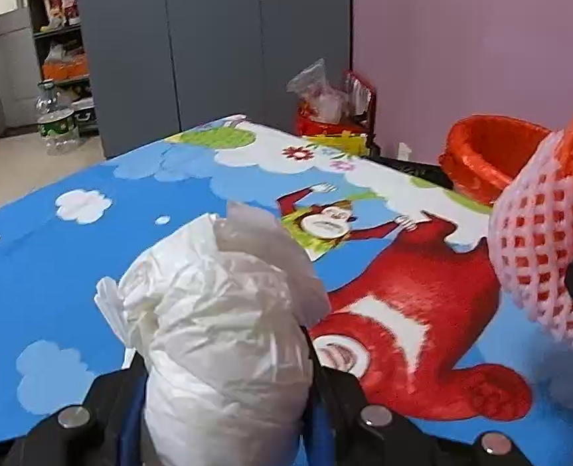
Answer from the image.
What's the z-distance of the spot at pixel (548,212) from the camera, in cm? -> 13.8 centimeters
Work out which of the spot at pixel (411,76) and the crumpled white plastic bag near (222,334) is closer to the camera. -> the crumpled white plastic bag near (222,334)
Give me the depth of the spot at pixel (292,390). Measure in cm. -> 8.7 centimeters
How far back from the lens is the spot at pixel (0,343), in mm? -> 240 millimeters
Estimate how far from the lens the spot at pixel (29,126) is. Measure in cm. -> 266.2 centimeters
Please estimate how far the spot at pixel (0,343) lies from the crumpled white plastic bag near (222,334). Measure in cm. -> 25.4 centimeters
